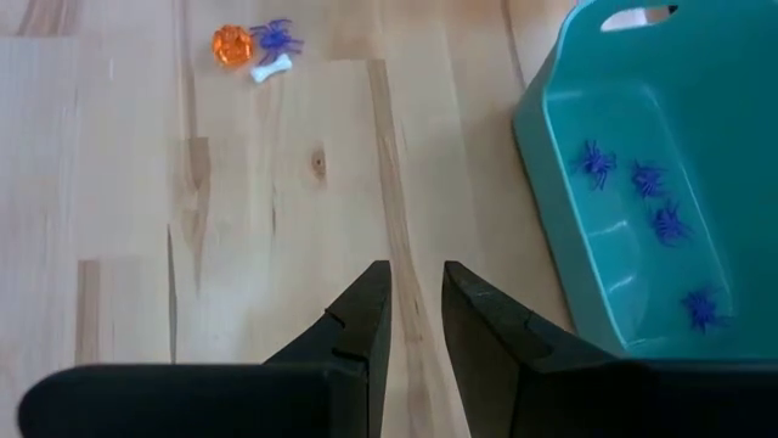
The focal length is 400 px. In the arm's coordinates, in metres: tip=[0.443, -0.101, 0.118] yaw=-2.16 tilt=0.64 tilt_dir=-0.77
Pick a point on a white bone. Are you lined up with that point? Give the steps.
White bone: pixel (263, 72)
Going straight down, the gripper lands at: (377, 304)
Offset right in the picture ≈ -0.071 m
Offset up in the picture ≈ 0.133 m
Picture right, in the arm's axes = (cos(yaw), sin(yaw)) = (cos(-2.16), sin(-2.16)) = (-0.556, -0.831)
Picture up, in the arm's axes = (-sin(yaw), cos(yaw)) = (0.831, -0.556)
Move = offset right × picture right + offset up × picture up = -0.071 × (-0.556, -0.831) + 0.133 × (0.831, -0.556) = (0.150, -0.015) m
Target = tip + move = (0.443, -0.101) + (0.150, -0.015) = (0.593, -0.116) m
Distance to move = √(0.150² + (-0.015)²) = 0.151 m
Lined up (within 0.02 m)? 0.151 ≥ 0.02, so no
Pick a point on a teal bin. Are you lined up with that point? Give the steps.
Teal bin: pixel (647, 117)
Going straight down, the gripper lands at: (377, 304)
Offset right in the picture ≈ 0.186 m
Offset up in the picture ≈ 0.127 m
Picture right, in the arm's axes = (cos(yaw), sin(yaw)) = (cos(-2.16), sin(-2.16)) = (-0.556, -0.831)
Picture up, in the arm's axes = (-sin(yaw), cos(yaw)) = (0.831, -0.556)
Move = offset right × picture right + offset up × picture up = 0.186 × (-0.556, -0.831) + 0.127 × (0.831, -0.556) = (0.002, -0.225) m
Target = tip + move = (0.443, -0.101) + (0.002, -0.225) = (0.445, -0.326) m
Distance to move = √(0.002² + (-0.225)²) = 0.225 m
Lined up (within 0.02 m)? 0.225 ≥ 0.02, so no
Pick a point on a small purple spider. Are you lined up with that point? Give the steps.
Small purple spider: pixel (698, 303)
Going straight down, the gripper lands at: (377, 304)
Offset right in the picture ≈ 0.205 m
Offset up in the picture ≈ 0.001 m
Picture right, in the arm's axes = (cos(yaw), sin(yaw)) = (cos(-2.16), sin(-2.16)) = (-0.556, -0.831)
Picture up, in the arm's axes = (-sin(yaw), cos(yaw)) = (0.831, -0.556)
Move = offset right × picture right + offset up × picture up = 0.205 × (-0.556, -0.831) + 0.001 × (0.831, -0.556) = (-0.113, -0.171) m
Target = tip + move = (0.443, -0.101) + (-0.113, -0.171) = (0.330, -0.272) m
Distance to move = √((-0.113)² + (-0.171)²) = 0.205 m
Lined up (within 0.02 m)? 0.205 ≥ 0.02, so no
